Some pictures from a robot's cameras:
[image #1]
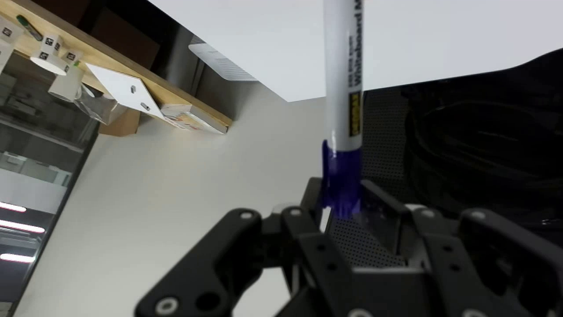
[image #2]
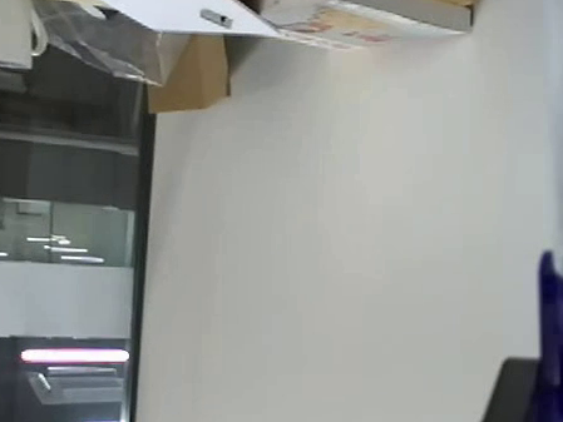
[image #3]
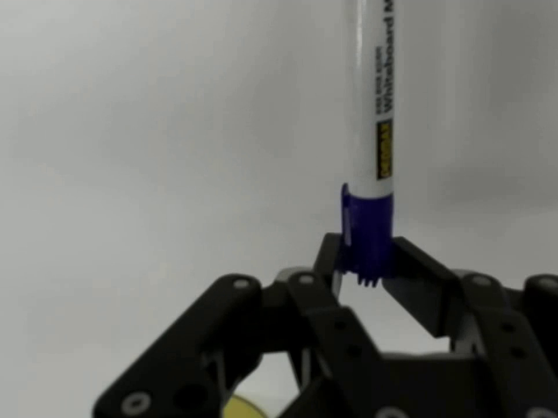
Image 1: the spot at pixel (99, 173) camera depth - 2.2 m.
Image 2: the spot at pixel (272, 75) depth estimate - 1.9 m.
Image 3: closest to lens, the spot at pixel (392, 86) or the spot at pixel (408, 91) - The spot at pixel (392, 86).
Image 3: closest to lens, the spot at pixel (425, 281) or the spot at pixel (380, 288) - The spot at pixel (425, 281).
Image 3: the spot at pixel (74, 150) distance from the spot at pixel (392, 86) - 0.2 m.
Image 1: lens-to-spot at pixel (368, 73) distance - 0.6 m.
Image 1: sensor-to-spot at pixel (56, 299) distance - 1.9 m.
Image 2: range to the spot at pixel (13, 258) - 2.8 m.
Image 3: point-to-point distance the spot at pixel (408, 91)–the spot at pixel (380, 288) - 0.1 m.
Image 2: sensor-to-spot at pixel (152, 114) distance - 2.8 m.
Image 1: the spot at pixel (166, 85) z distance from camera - 1.2 m.
